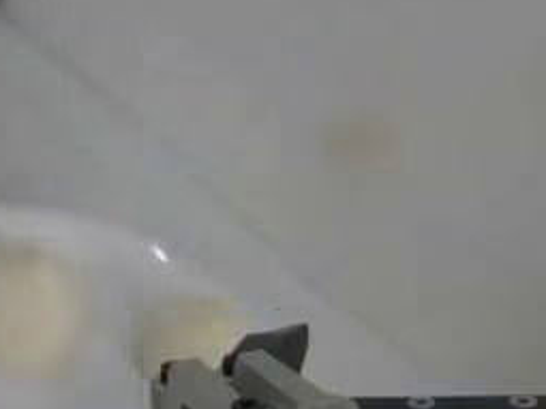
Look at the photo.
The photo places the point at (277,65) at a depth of 680 millimetres.
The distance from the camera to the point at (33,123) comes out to 655 millimetres.
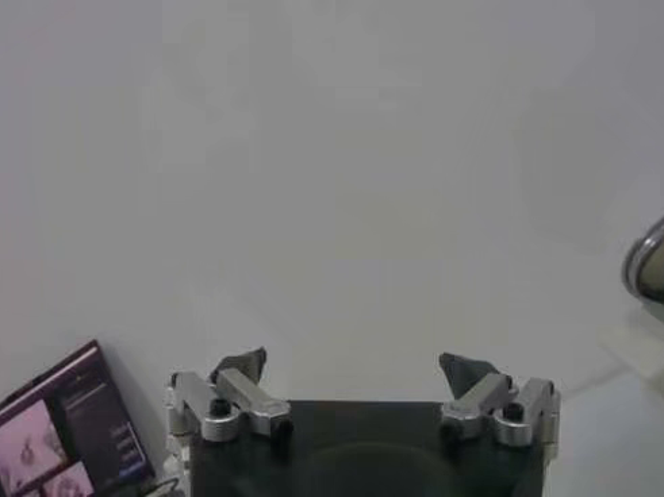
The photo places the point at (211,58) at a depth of 671 millimetres.
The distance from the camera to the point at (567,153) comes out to 595 millimetres.
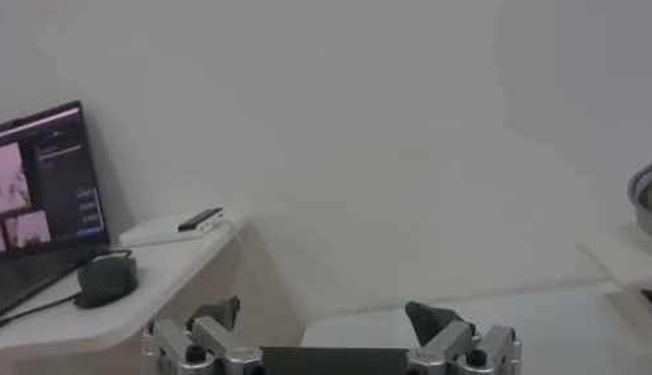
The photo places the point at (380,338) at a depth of 632 millimetres.
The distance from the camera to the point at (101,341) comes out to 388 millimetres.
